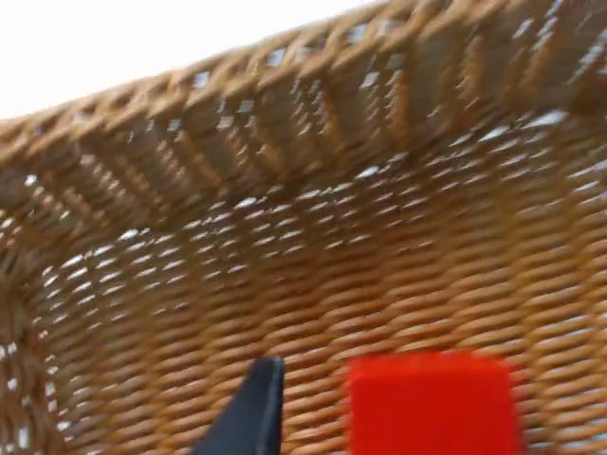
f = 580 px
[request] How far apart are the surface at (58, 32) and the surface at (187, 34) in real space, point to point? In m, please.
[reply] Roughly 0.082 meters.
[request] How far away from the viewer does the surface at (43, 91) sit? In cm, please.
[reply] Roughly 35.6 centimeters.
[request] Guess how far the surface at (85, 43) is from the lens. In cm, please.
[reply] Roughly 36.5 centimeters.
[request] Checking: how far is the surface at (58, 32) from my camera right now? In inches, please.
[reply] Roughly 14.5 inches.
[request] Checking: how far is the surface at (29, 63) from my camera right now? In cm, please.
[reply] Roughly 36.2 centimeters.
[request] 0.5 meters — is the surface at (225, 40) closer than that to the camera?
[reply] Yes.
